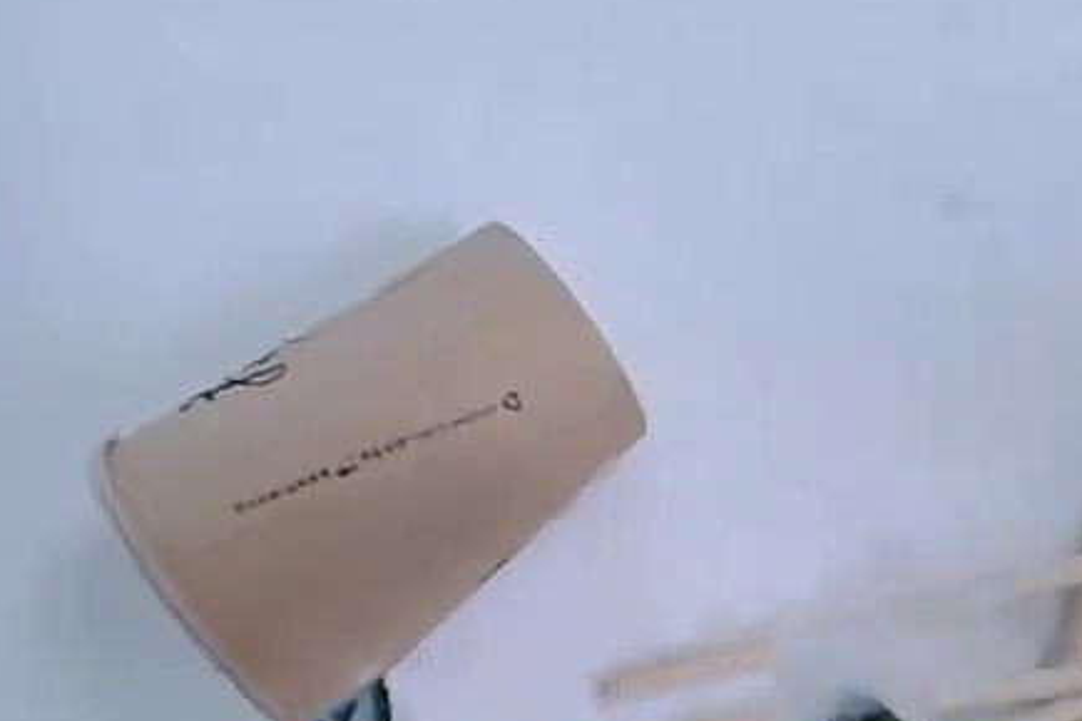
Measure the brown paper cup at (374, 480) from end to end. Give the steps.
True size ≈ 8.6 cm
Edges: (167, 603), (609, 343)
Size in pixels = sqrt((609 - 167)^2 + (603 - 343)^2) = 513 px
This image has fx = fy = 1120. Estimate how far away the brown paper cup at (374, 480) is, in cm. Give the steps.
Depth = focal length * true size / size in pixels = 1120 * 8.6 / 513 = 18.8 cm
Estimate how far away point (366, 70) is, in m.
0.25
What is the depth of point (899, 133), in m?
0.23
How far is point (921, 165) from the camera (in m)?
0.23
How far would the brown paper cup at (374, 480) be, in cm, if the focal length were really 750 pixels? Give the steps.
Depth = focal length * true size / size in pixels = 750 * 8.6 / 513 = 12.6 cm
